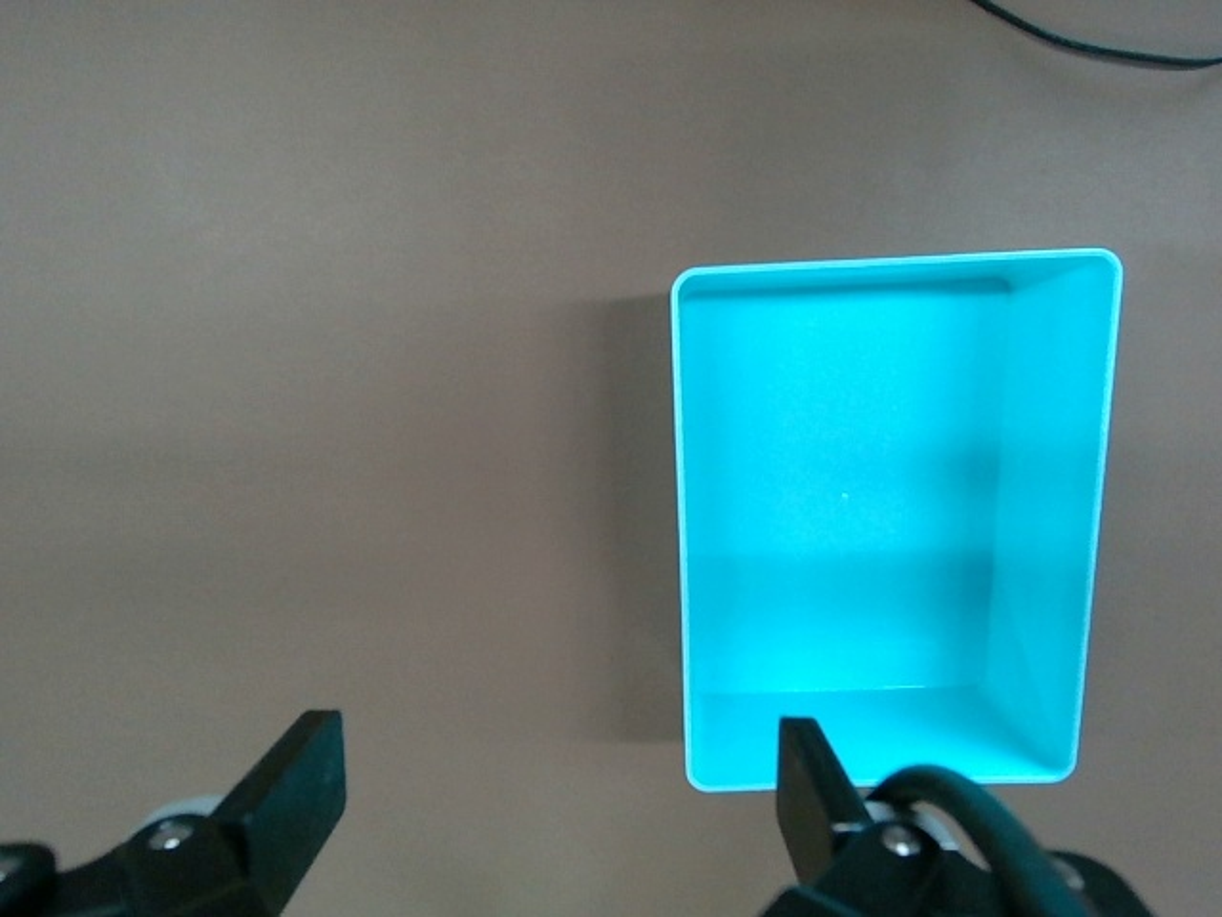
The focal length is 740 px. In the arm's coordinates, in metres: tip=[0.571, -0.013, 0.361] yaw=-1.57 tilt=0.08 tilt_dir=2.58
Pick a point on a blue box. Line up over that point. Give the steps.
Blue box: at (892, 419)
Going straight down, the gripper lands at: (617, 450)
Offset right in the image ≈ 0.189 m
Offset up in the image ≈ 0.021 m
Image right, in the arm's axes = (cos(yaw), sin(yaw)) = (cos(-1.57), sin(-1.57)) = (0.001, -1.000)
Image up, in the arm's axes = (-sin(yaw), cos(yaw)) = (1.000, 0.001)
Move = offset right × image right + offset up × image up = 0.189 × (0.001, -1.000) + 0.021 × (1.000, 0.001) = (0.021, -0.189) m
New position = tip + move = (0.571, -0.013) + (0.021, -0.189) = (0.592, -0.202) m
Length of the move = √(0.021² + (-0.189)²) = 0.190 m
Lined up before the move (within 0.02 m)? 0.190 ≥ 0.02, so no
